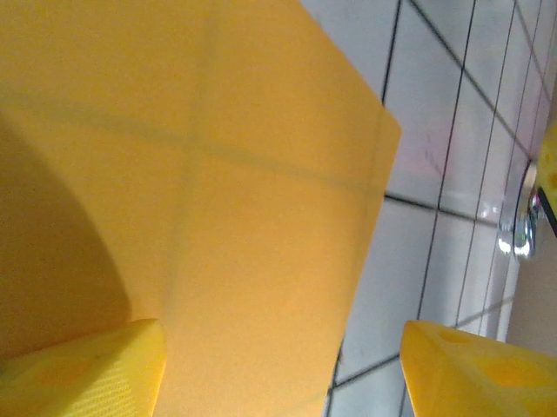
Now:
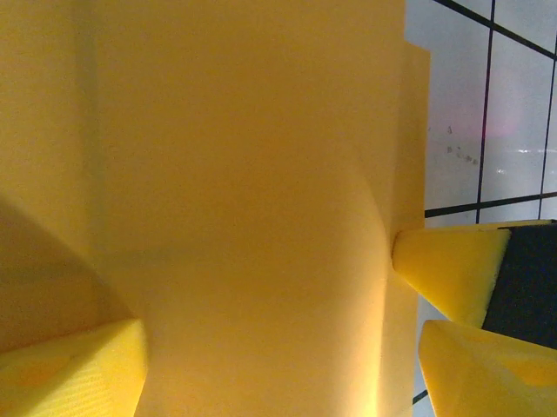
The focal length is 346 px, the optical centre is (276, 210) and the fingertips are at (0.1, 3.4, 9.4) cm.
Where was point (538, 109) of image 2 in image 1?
[481, 151]
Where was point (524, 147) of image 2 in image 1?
[469, 184]
